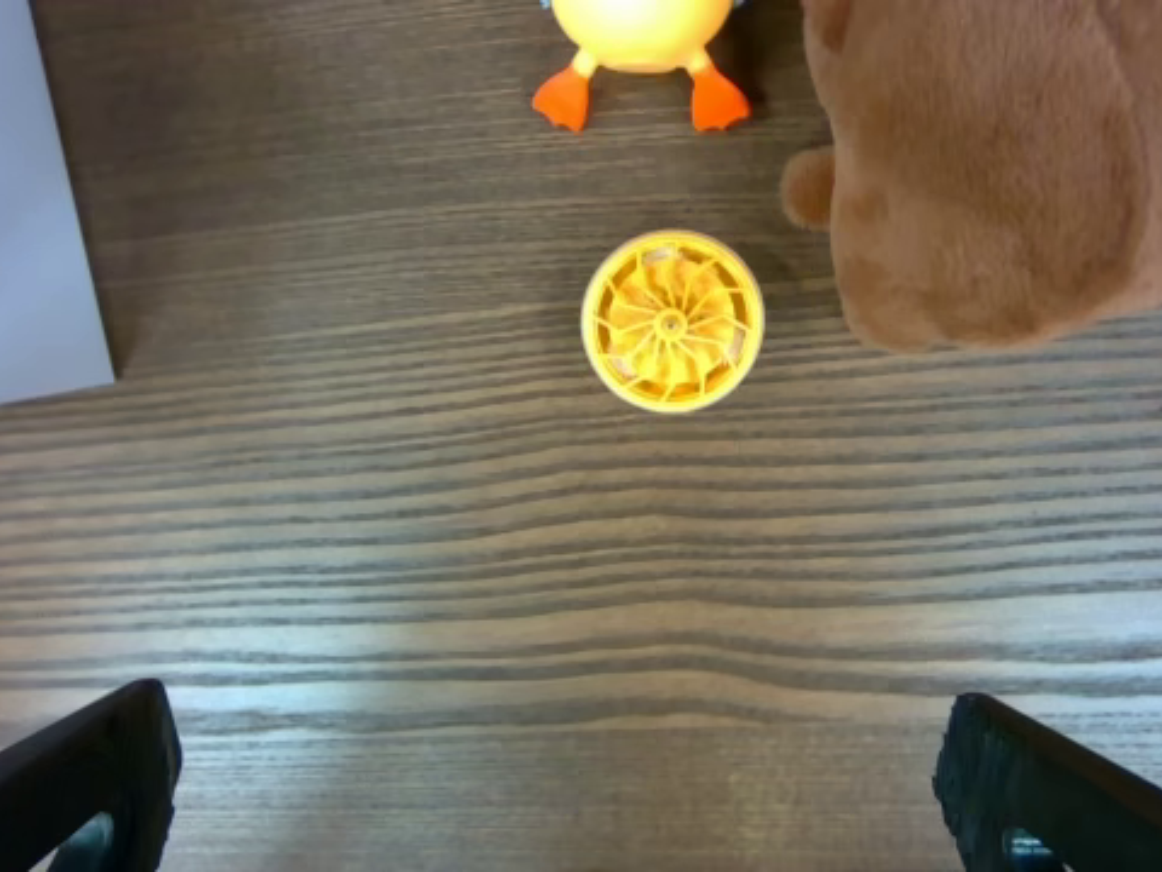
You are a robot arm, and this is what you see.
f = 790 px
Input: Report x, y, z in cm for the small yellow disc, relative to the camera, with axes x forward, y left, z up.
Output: (22.1, -2.8, 3.7)
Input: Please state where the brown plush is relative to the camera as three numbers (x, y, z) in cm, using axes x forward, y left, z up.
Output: (15.7, -9.4, 5.0)
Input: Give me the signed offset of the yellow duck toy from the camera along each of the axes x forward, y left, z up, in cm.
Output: (19.8, -1.6, 10.1)
